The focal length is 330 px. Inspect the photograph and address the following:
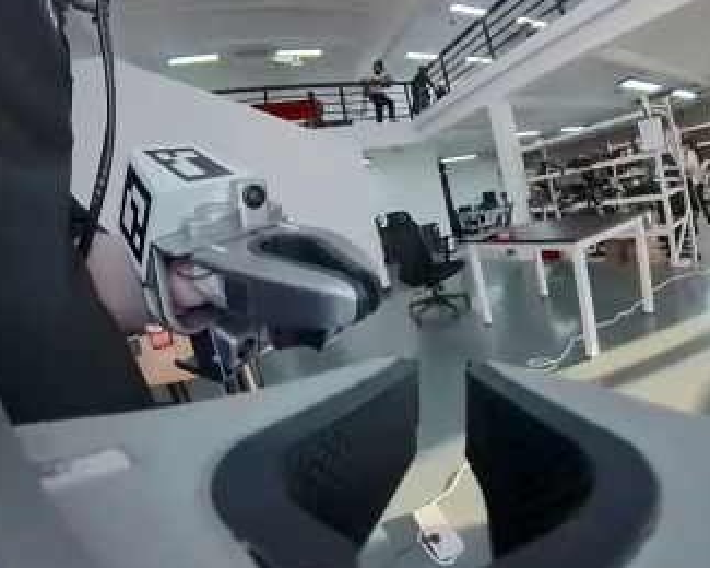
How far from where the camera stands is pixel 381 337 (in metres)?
3.100

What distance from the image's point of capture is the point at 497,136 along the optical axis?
3802 millimetres

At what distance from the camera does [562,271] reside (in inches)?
128.40

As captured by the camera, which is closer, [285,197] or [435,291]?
[435,291]

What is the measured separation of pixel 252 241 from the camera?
212 mm

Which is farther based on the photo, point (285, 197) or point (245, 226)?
point (285, 197)

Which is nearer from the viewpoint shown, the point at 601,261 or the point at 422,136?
the point at 601,261

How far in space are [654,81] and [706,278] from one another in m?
3.663

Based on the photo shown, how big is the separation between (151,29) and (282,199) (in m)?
5.665

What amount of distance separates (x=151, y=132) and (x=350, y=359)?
3.249 meters

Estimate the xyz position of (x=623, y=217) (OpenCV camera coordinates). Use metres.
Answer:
(1.723, -0.346, 1.655)

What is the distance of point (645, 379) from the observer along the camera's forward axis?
1.259 meters

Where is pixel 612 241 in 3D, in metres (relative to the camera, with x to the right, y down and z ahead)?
(2.895, -0.339, 3.014)

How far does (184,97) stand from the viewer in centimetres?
347.1

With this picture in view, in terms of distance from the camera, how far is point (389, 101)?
5709mm

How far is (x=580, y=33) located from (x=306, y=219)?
3.773m

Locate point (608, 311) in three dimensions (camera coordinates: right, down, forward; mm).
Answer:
(1828, 308, 2031)

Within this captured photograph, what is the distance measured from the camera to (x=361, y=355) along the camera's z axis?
9.289ft

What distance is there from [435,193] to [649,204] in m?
4.748

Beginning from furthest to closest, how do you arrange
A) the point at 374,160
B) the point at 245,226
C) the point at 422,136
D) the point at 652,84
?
the point at 374,160 → the point at 422,136 → the point at 652,84 → the point at 245,226

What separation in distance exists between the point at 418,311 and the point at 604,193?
2421 mm

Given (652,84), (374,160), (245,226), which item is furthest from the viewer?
(374,160)

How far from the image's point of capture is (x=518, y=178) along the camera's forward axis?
376.4 centimetres
